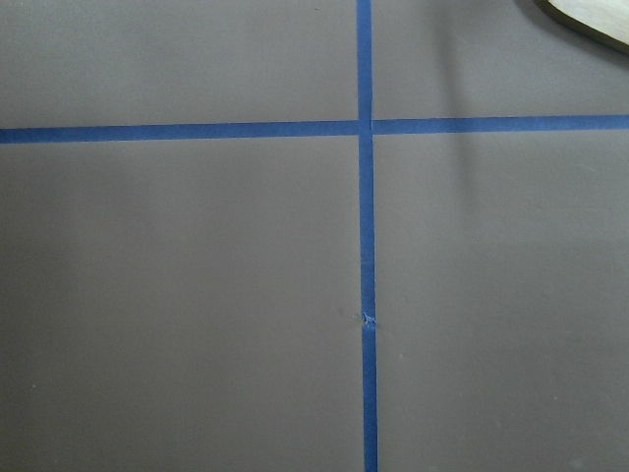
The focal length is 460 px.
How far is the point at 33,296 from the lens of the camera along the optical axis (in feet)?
1.025

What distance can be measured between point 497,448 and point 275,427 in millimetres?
160

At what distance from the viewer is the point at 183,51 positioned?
30.3 cm

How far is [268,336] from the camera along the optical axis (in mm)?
318

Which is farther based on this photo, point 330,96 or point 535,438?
point 535,438

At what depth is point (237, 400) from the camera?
32.0 centimetres

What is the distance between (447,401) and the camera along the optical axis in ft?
1.063

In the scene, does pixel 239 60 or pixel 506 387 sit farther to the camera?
pixel 506 387

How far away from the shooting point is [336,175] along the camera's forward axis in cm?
31.1

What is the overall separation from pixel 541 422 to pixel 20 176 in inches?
15.75

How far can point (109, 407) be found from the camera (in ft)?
1.046

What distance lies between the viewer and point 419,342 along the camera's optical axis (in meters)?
0.320

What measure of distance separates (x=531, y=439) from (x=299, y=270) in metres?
0.206

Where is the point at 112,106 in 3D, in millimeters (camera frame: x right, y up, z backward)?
(-135, 88, -304)

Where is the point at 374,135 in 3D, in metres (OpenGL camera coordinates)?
(0.041, 0.070, -0.309)

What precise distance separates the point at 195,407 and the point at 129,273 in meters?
0.104

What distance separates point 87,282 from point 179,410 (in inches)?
4.28

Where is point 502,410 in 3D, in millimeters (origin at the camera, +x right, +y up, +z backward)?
(134, -122, -325)

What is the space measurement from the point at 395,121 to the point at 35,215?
25.1 centimetres

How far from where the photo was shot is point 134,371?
0.317 meters
